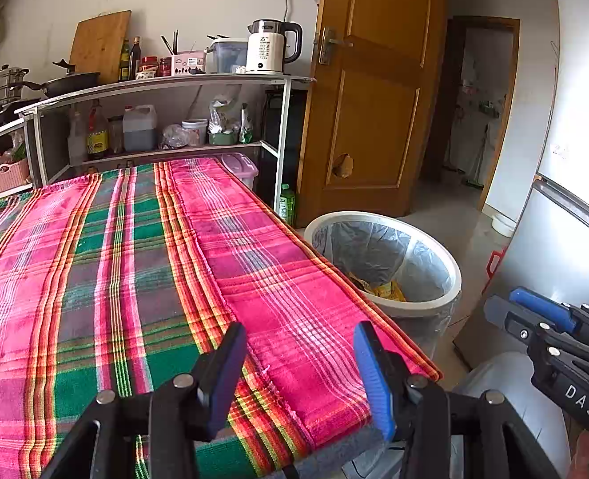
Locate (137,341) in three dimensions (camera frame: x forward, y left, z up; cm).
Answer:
(15.8, 11.0, -6.9)

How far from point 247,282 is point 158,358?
0.100 m

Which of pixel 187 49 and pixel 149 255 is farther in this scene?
pixel 187 49

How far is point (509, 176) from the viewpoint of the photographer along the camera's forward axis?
1792 millimetres

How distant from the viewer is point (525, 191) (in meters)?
1.669

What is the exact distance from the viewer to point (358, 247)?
0.496m

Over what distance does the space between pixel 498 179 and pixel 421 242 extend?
2235mm

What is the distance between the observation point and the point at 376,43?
3.290ft

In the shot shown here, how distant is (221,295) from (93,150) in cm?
124.5

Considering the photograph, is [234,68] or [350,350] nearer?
[350,350]

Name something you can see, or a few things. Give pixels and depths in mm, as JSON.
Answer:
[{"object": "worktop", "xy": [80, 290], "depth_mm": 186}]

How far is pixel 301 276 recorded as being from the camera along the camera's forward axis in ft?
0.789

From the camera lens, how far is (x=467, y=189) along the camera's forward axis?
2742 millimetres

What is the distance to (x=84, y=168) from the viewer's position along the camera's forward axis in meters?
1.023

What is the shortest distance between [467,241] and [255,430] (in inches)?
72.88

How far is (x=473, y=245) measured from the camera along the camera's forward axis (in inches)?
59.26

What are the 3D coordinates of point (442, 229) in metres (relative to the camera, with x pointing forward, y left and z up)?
(1.633, -0.981, 0.080)

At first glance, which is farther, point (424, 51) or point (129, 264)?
point (424, 51)
